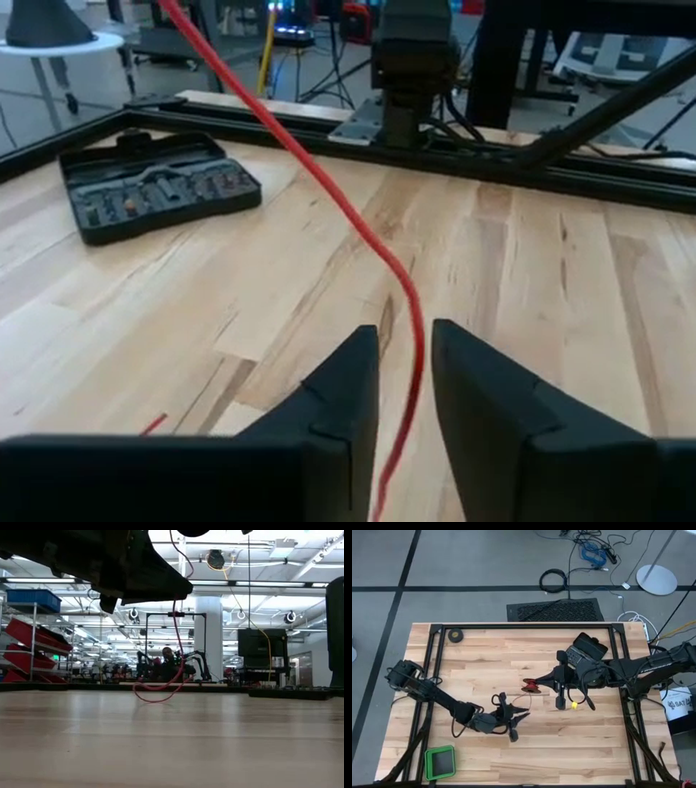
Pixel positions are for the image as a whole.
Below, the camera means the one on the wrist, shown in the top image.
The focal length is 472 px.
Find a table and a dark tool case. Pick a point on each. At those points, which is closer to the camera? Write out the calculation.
Table: pixel (645, 333), depth ≈ 31.6 cm
Dark tool case: pixel (156, 180), depth ≈ 44.4 cm
Comparison: 31.6 < 44.4
Closer to the camera: table
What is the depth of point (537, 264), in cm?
38.2
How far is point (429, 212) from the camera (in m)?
0.45
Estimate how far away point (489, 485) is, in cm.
7.2
